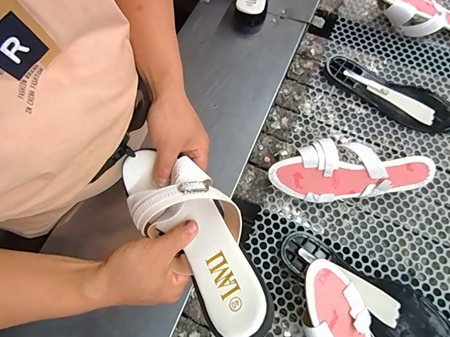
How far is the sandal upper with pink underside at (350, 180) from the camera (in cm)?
50.2
